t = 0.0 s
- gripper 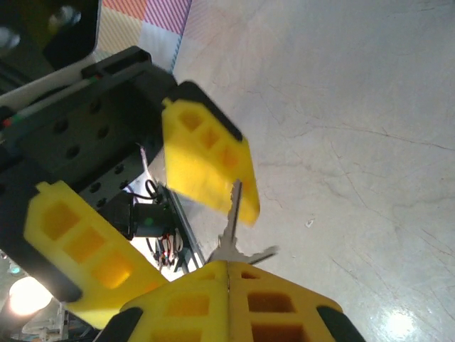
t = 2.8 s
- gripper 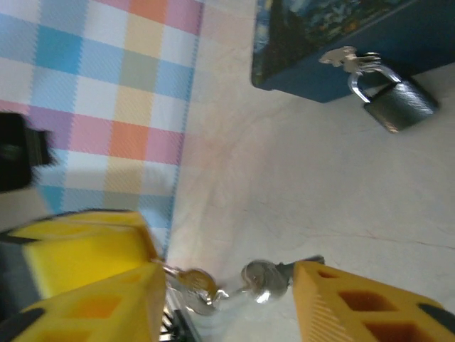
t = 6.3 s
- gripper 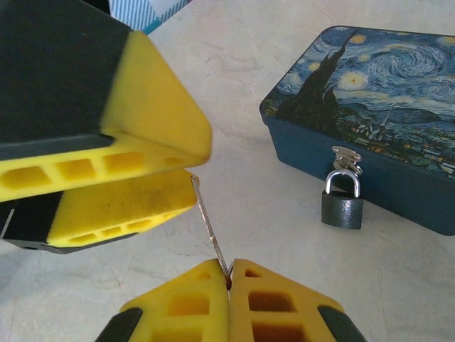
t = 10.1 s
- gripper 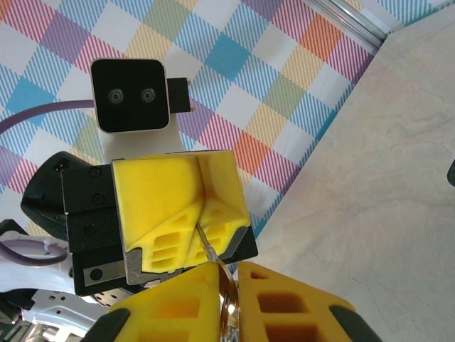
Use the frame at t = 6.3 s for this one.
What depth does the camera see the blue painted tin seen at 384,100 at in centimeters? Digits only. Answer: 20.7
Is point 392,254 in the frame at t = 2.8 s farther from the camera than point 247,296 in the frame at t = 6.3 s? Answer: Yes
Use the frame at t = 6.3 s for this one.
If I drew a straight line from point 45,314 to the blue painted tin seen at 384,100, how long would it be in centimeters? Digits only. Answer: 38.1
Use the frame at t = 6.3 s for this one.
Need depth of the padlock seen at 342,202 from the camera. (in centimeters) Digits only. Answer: 22.4
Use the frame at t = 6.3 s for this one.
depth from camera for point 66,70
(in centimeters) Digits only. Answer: 6.2
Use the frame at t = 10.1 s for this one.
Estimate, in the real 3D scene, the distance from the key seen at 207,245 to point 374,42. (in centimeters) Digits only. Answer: 80.7
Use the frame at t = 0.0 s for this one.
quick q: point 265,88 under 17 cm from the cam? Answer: No
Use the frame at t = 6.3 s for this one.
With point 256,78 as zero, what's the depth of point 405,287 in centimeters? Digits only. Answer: -19.0
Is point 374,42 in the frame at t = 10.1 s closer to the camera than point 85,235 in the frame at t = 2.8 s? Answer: No
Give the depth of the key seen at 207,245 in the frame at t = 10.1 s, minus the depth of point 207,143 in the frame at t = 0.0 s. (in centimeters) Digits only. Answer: -2.3
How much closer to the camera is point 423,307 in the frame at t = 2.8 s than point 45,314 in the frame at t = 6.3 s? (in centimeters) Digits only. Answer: 23.2
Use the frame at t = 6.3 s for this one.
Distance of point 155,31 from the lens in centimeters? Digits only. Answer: 59.7
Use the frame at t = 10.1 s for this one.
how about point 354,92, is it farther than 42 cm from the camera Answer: Yes
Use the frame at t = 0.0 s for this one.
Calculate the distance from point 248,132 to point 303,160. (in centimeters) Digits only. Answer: 10.0
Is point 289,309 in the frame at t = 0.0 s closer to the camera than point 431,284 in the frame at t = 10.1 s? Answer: Yes
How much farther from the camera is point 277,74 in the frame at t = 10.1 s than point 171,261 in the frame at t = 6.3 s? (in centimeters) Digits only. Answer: 44.2
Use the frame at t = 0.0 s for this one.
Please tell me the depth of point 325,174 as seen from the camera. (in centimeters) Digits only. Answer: 22.9
